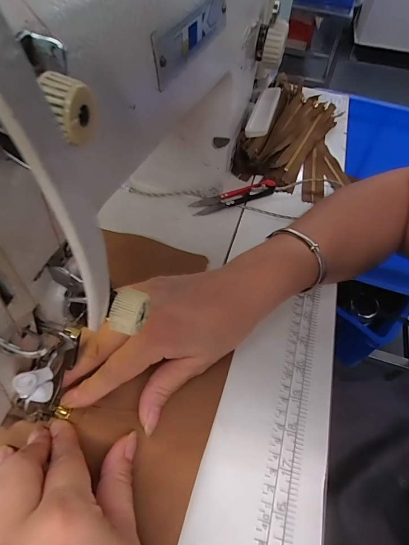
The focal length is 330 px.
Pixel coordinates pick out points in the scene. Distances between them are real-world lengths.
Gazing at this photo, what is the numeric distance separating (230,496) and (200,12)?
0.29 m

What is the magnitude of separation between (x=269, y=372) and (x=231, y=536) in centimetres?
11.1

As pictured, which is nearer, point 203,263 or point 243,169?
point 203,263

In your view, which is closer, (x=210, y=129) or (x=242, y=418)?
(x=242, y=418)

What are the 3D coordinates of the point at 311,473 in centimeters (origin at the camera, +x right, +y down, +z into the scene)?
(7.3, 13.7, 22.1)

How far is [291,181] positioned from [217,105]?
15.0 cm

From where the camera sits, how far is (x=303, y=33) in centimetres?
227.7

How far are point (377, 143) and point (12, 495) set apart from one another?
862mm

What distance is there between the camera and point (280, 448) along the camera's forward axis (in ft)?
0.76

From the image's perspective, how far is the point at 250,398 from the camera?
25.1 cm

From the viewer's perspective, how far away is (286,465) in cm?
22.5

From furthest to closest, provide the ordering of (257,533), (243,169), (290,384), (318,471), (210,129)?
(243,169) > (210,129) > (290,384) > (318,471) > (257,533)

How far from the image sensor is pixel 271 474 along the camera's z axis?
22.1 centimetres

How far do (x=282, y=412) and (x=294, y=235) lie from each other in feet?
0.47

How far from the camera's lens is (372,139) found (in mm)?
748

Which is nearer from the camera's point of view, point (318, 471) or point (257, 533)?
point (257, 533)

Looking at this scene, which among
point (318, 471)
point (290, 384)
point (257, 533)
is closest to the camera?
point (257, 533)

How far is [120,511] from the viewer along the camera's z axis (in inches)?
7.20

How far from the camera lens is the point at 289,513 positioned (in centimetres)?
20.7

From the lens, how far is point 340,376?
3.150ft

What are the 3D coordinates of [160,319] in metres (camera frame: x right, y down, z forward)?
(-0.028, 0.030, 0.211)

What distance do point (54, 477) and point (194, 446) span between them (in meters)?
0.09

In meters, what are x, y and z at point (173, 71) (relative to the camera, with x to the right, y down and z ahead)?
(-0.015, -0.101, 0.170)
